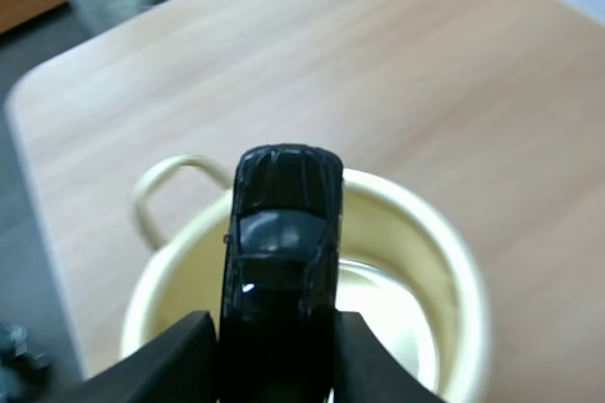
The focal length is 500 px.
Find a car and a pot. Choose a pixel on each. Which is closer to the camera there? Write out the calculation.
Car: pixel (280, 282), depth ~ 11.1 cm
Pot: pixel (436, 238), depth ~ 23.7 cm
Depths: 11.1 < 23.7
Closer to the camera: car
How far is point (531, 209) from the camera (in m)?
0.306
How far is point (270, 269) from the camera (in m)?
0.112
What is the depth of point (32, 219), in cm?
118.6
